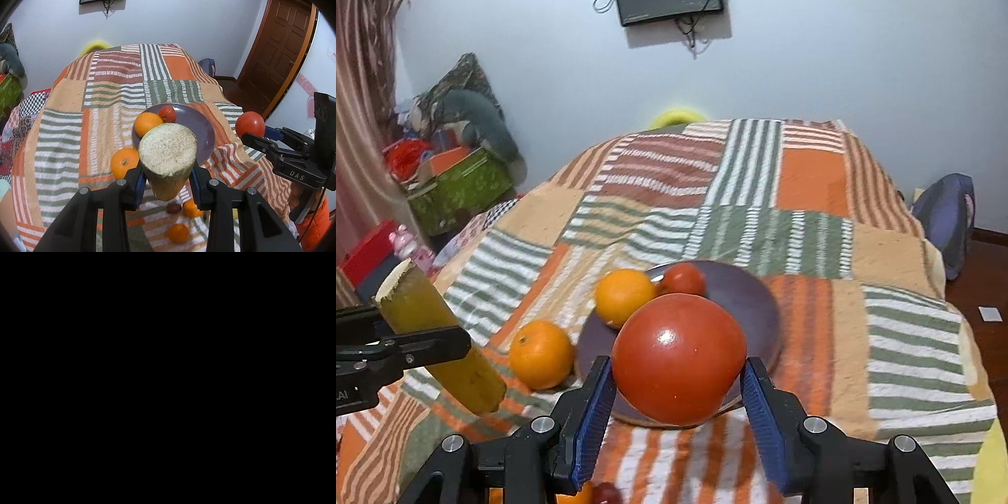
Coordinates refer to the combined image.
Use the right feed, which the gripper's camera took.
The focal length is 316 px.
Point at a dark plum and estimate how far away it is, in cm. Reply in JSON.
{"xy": [607, 501], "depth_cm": 17.2}
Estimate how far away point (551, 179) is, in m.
0.501
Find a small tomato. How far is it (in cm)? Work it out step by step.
Pixel: (683, 280)
Opposite edges: (660, 279), (704, 279)
Size in the image = 704 - 660 = 44 px
Physical size ≈ 4.2 cm
Depth = focal length · physical size / size in the image = 316 · 4.2 / 44 = 30.2 cm
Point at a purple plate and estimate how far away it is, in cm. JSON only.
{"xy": [752, 308], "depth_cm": 28.6}
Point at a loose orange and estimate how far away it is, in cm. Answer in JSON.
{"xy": [541, 354], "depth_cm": 25.2}
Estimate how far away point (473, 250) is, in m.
0.410
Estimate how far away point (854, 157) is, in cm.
46.8
